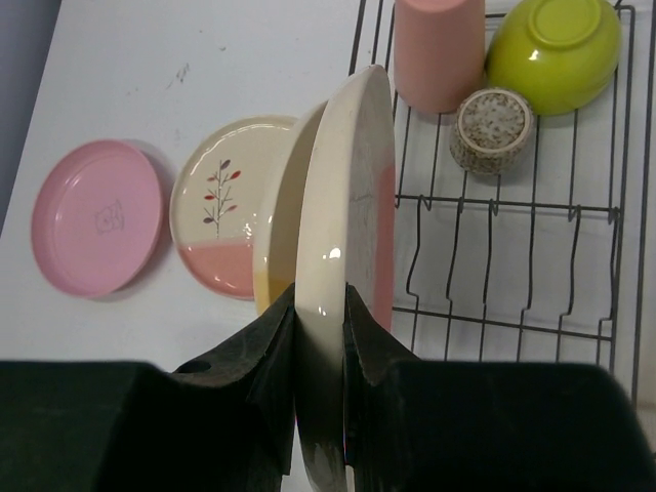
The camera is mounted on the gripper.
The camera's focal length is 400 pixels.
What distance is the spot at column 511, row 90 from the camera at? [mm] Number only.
344
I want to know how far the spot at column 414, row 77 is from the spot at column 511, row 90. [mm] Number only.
84
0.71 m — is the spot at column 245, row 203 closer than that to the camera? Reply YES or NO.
YES
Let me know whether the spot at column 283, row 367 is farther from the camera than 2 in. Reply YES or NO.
YES
